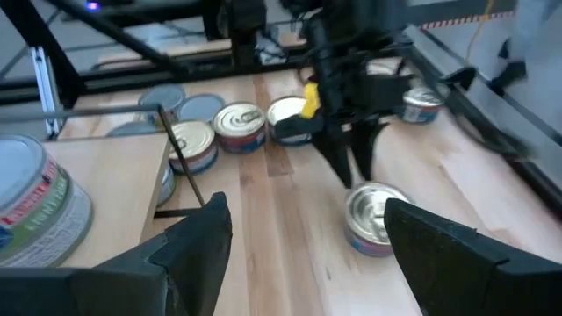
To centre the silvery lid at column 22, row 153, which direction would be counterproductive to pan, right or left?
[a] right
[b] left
a
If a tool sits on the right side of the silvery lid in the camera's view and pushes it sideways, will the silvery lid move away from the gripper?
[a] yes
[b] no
a
